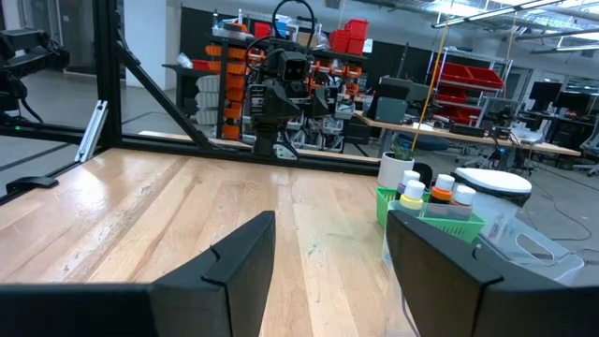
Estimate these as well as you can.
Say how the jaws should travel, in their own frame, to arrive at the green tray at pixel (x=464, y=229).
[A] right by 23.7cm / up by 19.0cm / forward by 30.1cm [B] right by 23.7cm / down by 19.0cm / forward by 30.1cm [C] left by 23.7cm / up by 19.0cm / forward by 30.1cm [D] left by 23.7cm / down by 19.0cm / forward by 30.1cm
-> B
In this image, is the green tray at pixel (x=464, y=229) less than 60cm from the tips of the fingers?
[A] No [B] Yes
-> B
